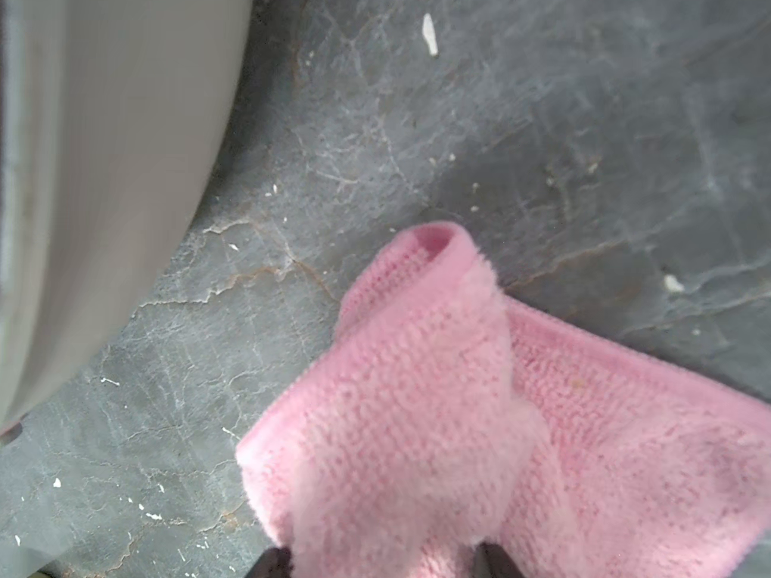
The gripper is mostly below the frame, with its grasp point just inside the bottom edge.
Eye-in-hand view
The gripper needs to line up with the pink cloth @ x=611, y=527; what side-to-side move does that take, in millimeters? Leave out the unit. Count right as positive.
59
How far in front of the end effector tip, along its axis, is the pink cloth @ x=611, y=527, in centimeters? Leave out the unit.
1.1
